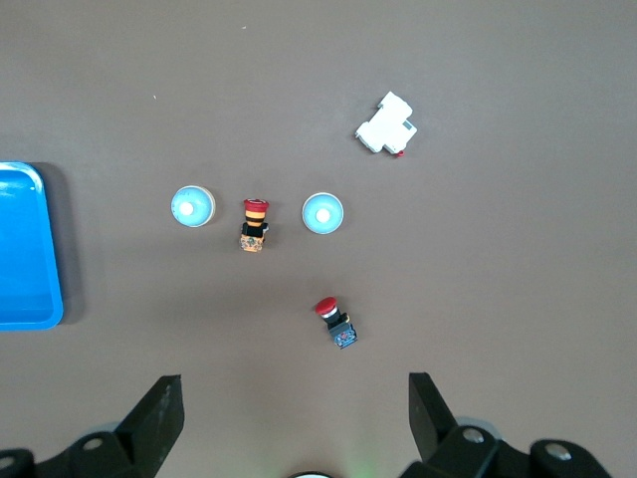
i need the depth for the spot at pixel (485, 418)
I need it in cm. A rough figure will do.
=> 67cm
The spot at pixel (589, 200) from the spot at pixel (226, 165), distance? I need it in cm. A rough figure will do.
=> 57cm
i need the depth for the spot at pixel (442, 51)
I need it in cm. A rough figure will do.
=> 56cm
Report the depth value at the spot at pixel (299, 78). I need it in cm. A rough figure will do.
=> 57cm
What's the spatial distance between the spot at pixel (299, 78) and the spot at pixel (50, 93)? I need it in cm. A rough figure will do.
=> 38cm
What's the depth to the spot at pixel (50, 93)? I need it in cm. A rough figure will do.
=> 57cm
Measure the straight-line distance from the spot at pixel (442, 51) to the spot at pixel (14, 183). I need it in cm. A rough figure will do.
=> 68cm
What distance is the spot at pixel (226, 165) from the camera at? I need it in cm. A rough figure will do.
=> 59cm
